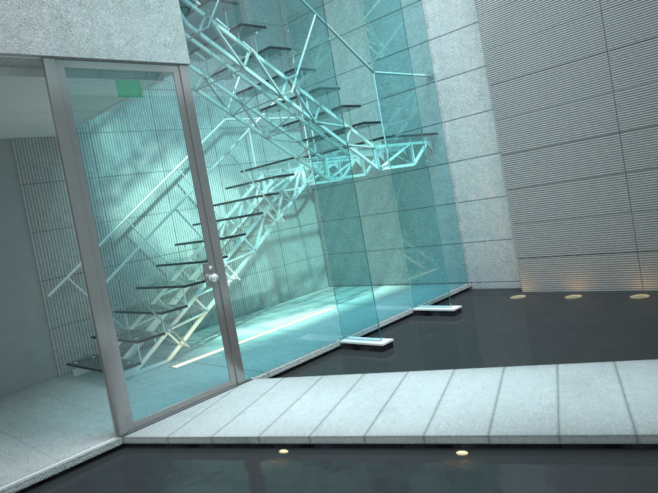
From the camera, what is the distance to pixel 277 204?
400cm

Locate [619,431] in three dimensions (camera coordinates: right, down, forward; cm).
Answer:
(111, 78, 217)

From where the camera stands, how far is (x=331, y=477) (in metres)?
2.32

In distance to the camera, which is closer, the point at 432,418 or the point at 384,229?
the point at 432,418

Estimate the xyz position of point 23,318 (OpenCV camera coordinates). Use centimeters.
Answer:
(-246, 74, 459)

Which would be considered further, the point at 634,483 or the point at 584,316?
the point at 584,316

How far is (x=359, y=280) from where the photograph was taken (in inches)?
162

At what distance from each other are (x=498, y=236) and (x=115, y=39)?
12.2 feet

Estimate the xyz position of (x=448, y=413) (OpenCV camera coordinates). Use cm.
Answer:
(55, 86, 261)

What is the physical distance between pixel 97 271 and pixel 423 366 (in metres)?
1.99

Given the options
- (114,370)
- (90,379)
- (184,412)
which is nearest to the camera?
(114,370)

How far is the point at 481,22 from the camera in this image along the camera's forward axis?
4.98 meters

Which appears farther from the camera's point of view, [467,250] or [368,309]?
[467,250]

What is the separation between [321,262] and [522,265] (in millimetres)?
1954

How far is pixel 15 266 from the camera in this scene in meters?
4.58

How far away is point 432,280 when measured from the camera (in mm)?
4831

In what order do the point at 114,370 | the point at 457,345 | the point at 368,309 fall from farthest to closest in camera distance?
the point at 368,309 > the point at 457,345 > the point at 114,370

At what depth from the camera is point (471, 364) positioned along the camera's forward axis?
3403 millimetres

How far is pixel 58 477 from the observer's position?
2807 millimetres

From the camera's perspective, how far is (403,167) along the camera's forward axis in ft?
15.9

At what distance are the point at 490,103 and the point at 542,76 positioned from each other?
0.62 meters

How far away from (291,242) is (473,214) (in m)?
2.24

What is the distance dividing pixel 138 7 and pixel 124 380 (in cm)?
214
